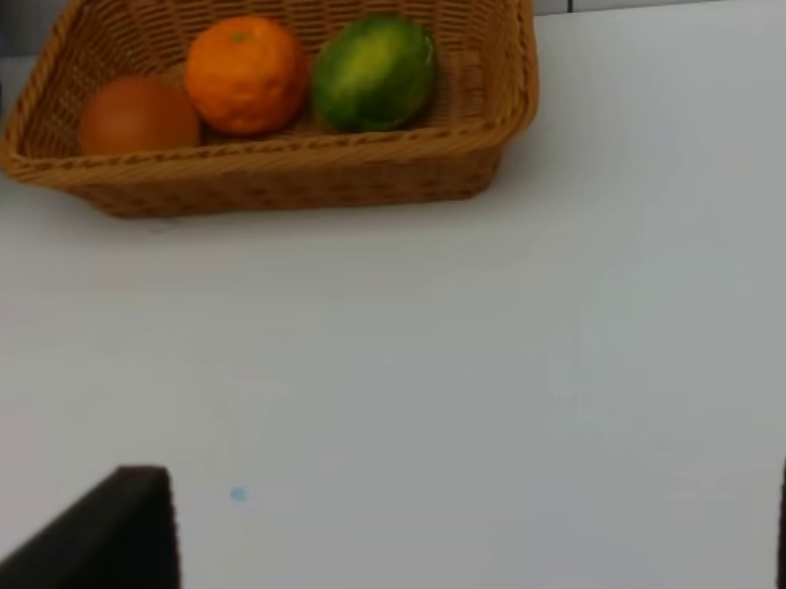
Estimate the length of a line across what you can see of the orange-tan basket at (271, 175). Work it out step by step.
Actual size ≈ 28.8 cm
Edge pixels: (14, 107), (537, 65)
Size in pixels = √((537 − 14)² + (107 − 65)²) = 525 px
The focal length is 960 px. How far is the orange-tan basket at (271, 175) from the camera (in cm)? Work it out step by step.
Depth = focal length × actual size ÷ size in pixels = 960 × 28.8 ÷ 525 = 52.7 cm
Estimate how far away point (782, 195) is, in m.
0.522
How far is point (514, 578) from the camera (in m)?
0.390
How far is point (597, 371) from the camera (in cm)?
45.5
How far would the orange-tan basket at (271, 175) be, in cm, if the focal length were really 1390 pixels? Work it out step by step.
Depth = focal length × actual size ÷ size in pixels = 1390 × 28.8 ÷ 525 = 76.3 cm
